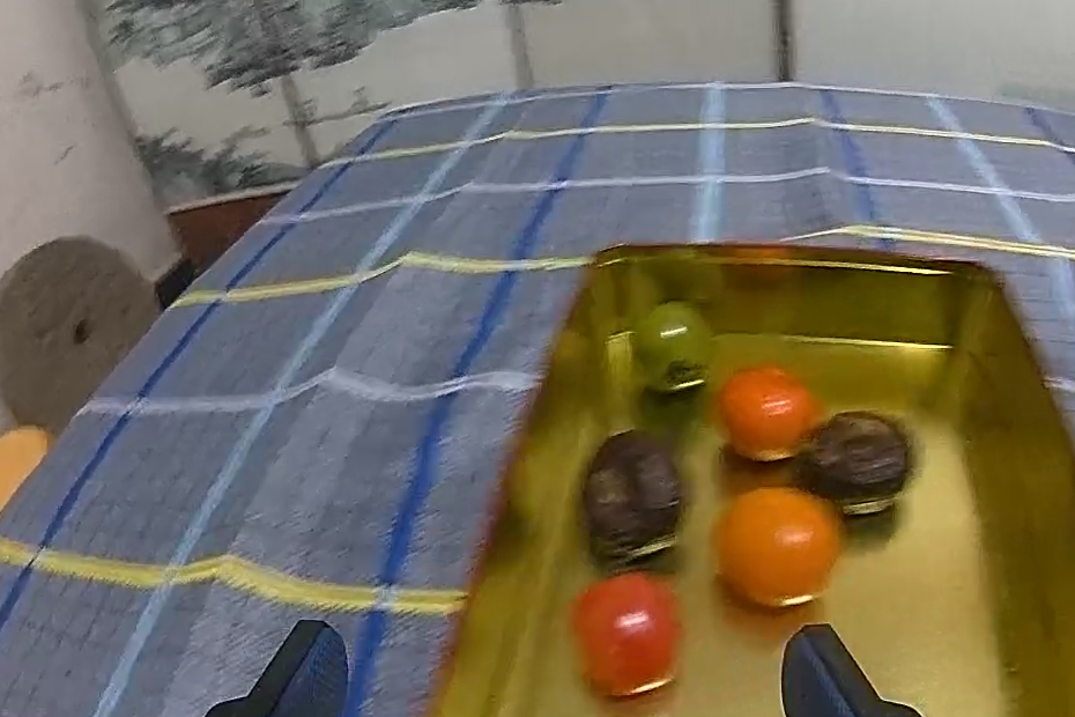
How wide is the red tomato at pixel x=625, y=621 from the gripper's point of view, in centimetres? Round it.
around 3 centimetres
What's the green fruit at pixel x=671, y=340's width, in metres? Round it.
around 0.03 metres
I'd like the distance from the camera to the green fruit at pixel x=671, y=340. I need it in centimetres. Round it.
around 27 centimetres
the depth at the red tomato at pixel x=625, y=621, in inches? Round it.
around 7 inches
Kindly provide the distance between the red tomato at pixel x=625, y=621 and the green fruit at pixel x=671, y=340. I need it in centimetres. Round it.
around 12 centimetres
